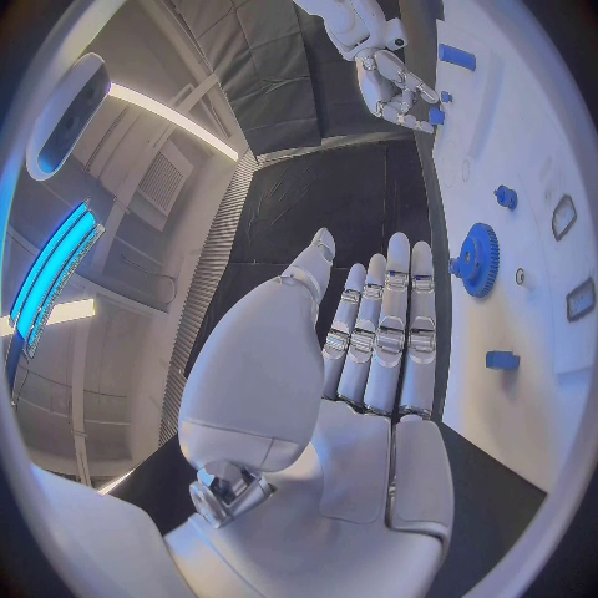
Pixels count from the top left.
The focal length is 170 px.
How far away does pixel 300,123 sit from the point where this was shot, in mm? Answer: About 954 mm
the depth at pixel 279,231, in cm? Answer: About 98.5 cm
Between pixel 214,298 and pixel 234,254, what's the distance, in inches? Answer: About 11.4 in
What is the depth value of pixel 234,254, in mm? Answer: About 1141 mm
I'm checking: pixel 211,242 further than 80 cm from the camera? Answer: Yes
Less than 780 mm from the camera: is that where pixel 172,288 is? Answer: No
